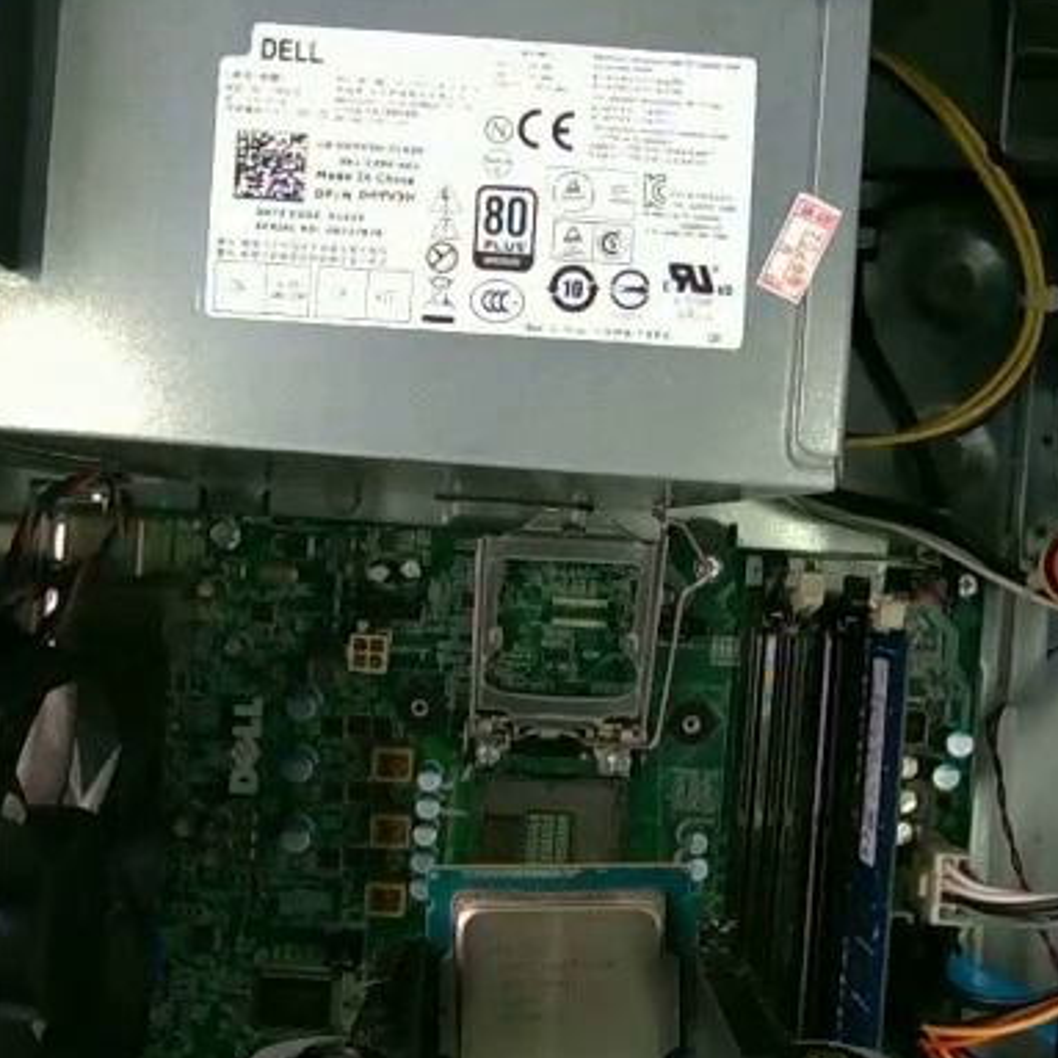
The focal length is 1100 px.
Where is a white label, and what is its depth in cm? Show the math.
Pixel: (484, 183)
Edges: (210, 168), (750, 204)
Span in pixels = sqrt((750 - 210)^2 + (204 - 168)^2) = 541 px
Actual span ≈ 7.8 cm
Depth = focal length * actual span / span in pixels = 1100 * 7.8 / 541 = 15.9 cm
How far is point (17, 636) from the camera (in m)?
0.225
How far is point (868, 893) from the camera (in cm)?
28.0
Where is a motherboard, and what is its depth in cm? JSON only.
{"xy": [308, 708], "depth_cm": 29.4}
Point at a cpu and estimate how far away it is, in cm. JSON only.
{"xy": [559, 995], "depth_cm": 15.1}
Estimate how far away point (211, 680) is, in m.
0.298
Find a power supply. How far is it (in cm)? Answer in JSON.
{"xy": [446, 404], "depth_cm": 15.8}
